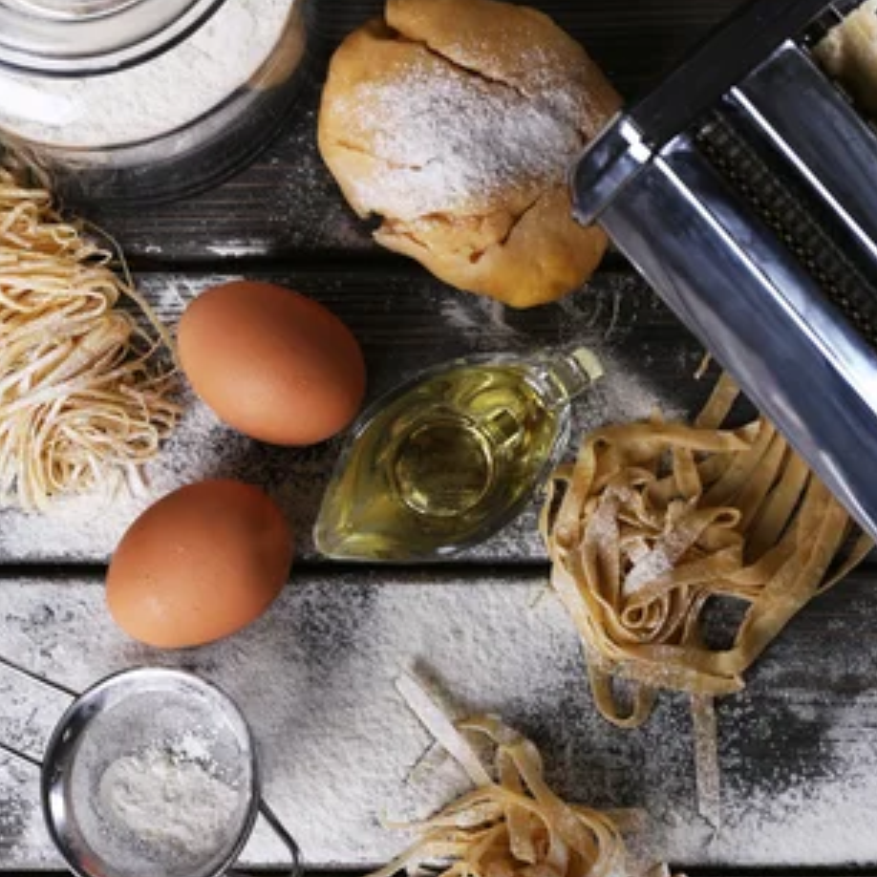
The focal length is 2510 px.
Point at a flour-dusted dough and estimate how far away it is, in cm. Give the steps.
Position in the image: (468, 141)
Endpoints: (388, 1), (557, 296)
Size in the image = √((557 - 388)² + (296 - 1)²) = 340 px
Actual size ≈ 9.8 cm
Distance from the camera = focal length × actual size / size in the image = 2510 × 9.8 / 340 = 72.3 cm
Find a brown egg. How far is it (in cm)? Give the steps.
Position in the image: (270, 362)
Endpoints: (184, 313), (356, 414)
Size in the image = √((356 - 184)² + (414 - 313)²) = 199 px
Actual size ≈ 5.7 cm
Distance from the camera = focal length × actual size / size in the image = 2510 × 5.7 / 199 = 71.9 cm
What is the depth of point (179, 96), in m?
0.705
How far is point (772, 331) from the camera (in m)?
0.621
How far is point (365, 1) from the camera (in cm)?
77.0
